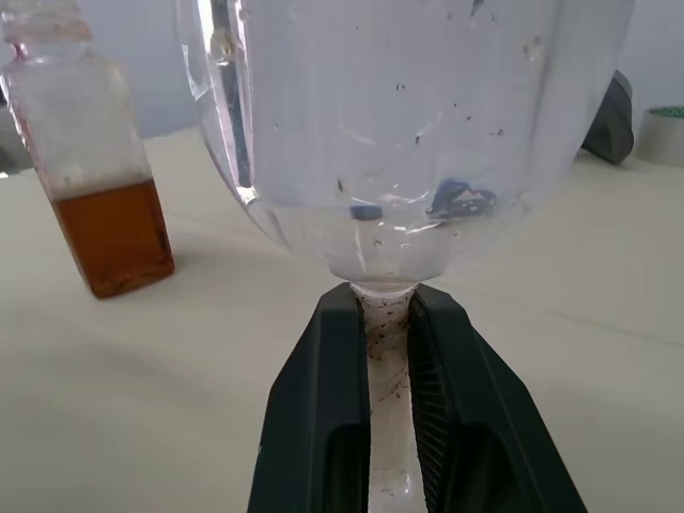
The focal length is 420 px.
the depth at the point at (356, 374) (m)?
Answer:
0.063 meters
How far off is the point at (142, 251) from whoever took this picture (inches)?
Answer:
10.4 inches
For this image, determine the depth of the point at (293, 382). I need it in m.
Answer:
0.065 meters
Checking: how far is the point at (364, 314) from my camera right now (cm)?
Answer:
8.4 centimeters
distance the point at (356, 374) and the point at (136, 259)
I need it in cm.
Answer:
23.9 centimeters
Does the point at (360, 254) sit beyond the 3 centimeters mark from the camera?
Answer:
yes
